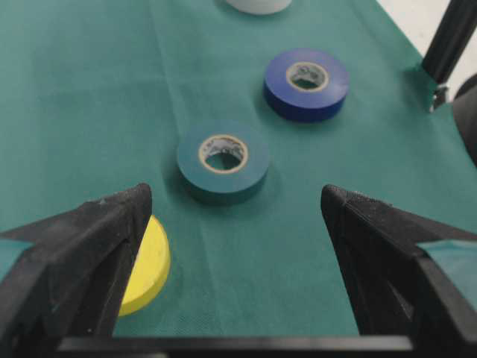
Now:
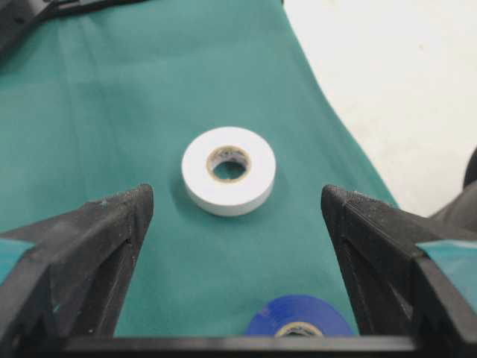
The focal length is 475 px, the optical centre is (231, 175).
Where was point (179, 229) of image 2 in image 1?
[216, 18]
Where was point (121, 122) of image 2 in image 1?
out of view
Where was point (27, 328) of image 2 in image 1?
on the gripper
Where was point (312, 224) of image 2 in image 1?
[320, 23]
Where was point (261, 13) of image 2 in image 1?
out of view
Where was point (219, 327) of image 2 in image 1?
[245, 72]
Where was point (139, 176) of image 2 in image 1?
out of view
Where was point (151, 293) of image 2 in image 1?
[193, 50]
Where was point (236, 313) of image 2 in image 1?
[258, 66]
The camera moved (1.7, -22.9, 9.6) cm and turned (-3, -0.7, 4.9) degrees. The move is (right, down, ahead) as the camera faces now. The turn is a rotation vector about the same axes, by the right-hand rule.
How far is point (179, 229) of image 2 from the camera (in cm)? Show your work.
Match in image 1: (216, 18)
Lens distortion: small
With the camera's turn undone = (216, 18) rotated by (3, 0.7, -4.9) degrees = (207, -8)
Disparity in y = -8 - 229 = -237 px
Pixels from centre = -8 - 175 = -183 px
Depth = (focal length · move down - pixels from centre · move ahead) / disparity = (475 · (-22.9) - (-183) · 9.6) / (-237) = (-10877.5 - (-1756.8)) / (-237) = -9120.7 / (-237) = 38.5 cm
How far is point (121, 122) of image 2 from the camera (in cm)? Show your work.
Match in image 1: out of view, so can't triangulate
Depth by eye ≈ 44.2 cm
